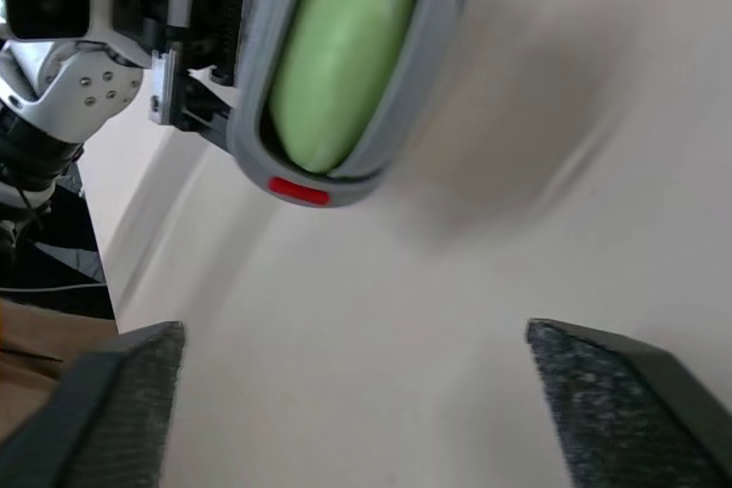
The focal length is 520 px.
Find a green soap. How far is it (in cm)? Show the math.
Pixel: (339, 66)
Edges: (284, 49), (386, 84)
Size in pixels = √((386 - 284)² + (84 - 49)²) = 108 px
True size ≈ 2.5 cm
Depth = focal length × true size / size in pixels = 520 × 2.5 / 108 = 12.0 cm
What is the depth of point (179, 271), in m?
0.33
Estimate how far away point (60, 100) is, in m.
0.26
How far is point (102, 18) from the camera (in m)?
0.18
